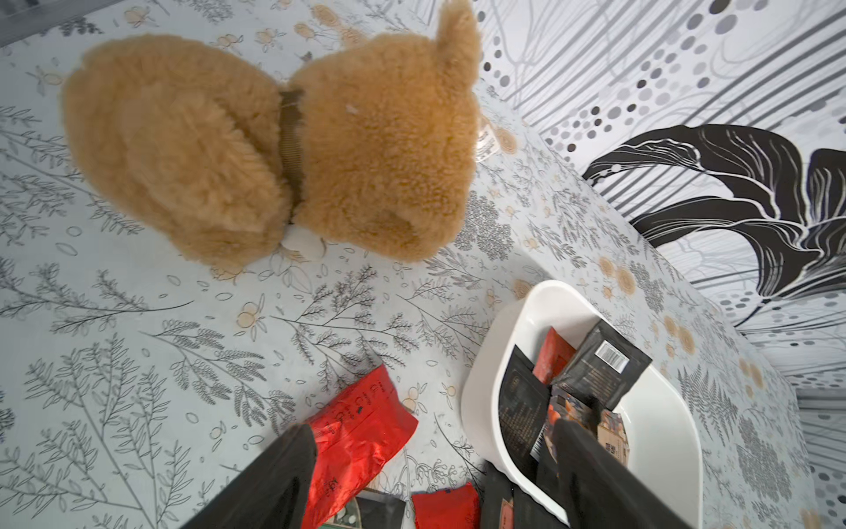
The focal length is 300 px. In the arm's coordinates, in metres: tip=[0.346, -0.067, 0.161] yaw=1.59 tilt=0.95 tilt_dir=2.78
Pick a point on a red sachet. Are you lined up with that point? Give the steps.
Red sachet: pixel (362, 428)
Going straight down, the gripper lands at: (340, 414)
Error right in the picture ≈ 0.017 m
Error up in the picture ≈ -0.008 m
Picture right, in the arm's axes = (cos(yaw), sin(yaw)) = (cos(1.59), sin(1.59)) = (-0.019, 1.000)
Picture up, in the arm's axes = (-sin(yaw), cos(yaw)) = (-1.000, -0.019)
Move = error right · picture right + error up · picture up = 0.017 · (-0.019, 1.000) + (-0.008) · (-1.000, -0.019) = (0.008, 0.017) m
New position = tip + move = (0.346, -0.067) + (0.008, 0.017) = (0.354, -0.050) m
Distance to move = √(0.008² + 0.017²) = 0.019 m
Lined up (within 0.02 m)? 0.019 < 0.02, so yes
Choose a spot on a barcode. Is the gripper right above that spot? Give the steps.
Barcode: pixel (609, 355)
Going straight down, the gripper lands at: (340, 414)
Error right in the picture ≈ 0.244 m
Error up in the picture ≈ 0.045 m
Picture right, in the arm's axes = (cos(yaw), sin(yaw)) = (cos(1.59), sin(1.59)) = (-0.019, 1.000)
Picture up, in the arm's axes = (-sin(yaw), cos(yaw)) = (-1.000, -0.019)
Move = error right · picture right + error up · picture up = 0.244 · (-0.019, 1.000) + 0.045 · (-1.000, -0.019) = (-0.050, 0.243) m
New position = tip + move = (0.346, -0.067) + (-0.050, 0.243) = (0.296, 0.176) m
Distance to move = √((-0.050)² + 0.243²) = 0.248 m
Lined up (within 0.02 m)? 0.248 ≥ 0.02, so no
